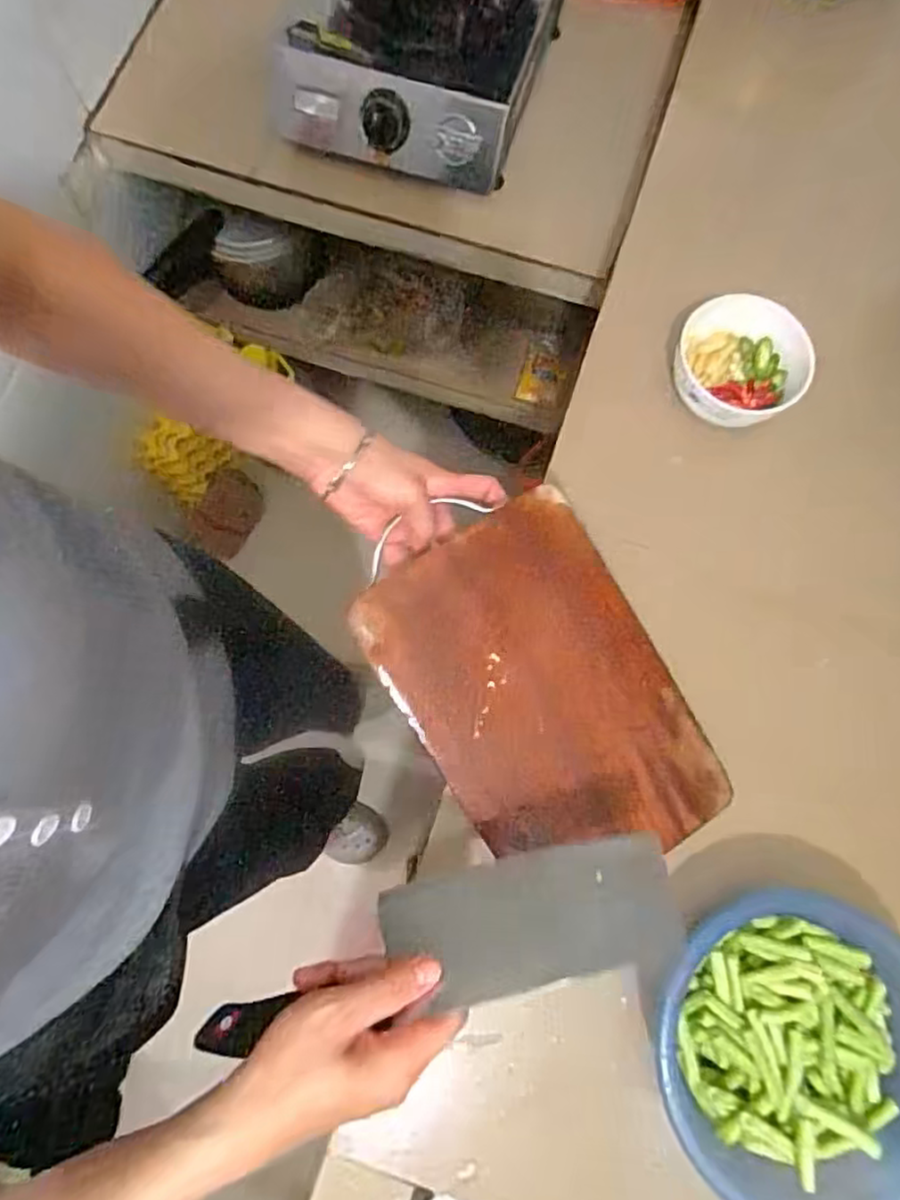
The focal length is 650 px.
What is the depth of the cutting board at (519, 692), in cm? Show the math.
Endpoints: (466, 524), (665, 852)
True span ~ 27.3 cm
Apparent span = sqrt((665 - 466)**2 + (852 - 524)**2) = 384 px
Distance = focal length * true span / apparent span = 650 * 27.3 / 384 = 46.2 cm
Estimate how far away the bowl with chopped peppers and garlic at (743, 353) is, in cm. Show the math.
Endpoints: (672, 361), (816, 361)
True span ~ 12.4 cm
Apparent span = 816 - 672 = 144 px
Distance = focal length * true span / apparent span = 650 * 12.4 / 144 = 56.0 cm
